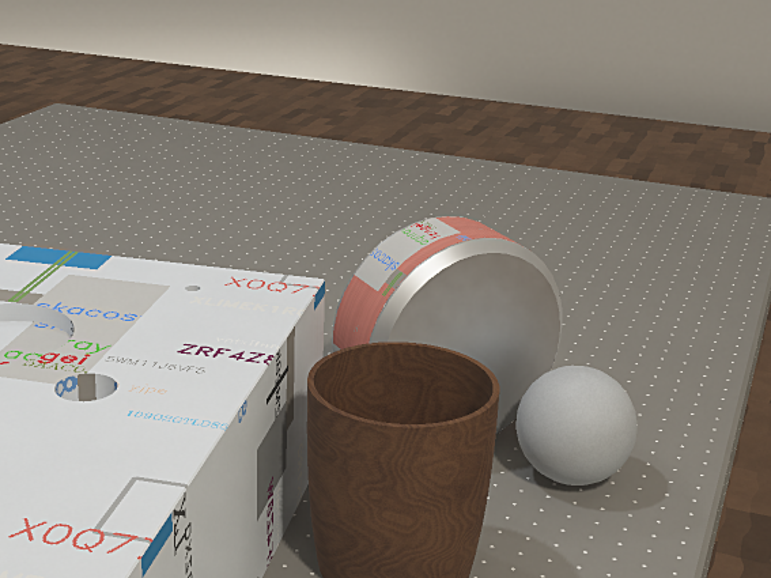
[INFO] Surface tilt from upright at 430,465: 1 degree
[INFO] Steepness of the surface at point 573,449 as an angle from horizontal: 86 degrees
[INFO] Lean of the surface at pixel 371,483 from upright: 2 degrees
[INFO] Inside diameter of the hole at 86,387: 2 centimeters
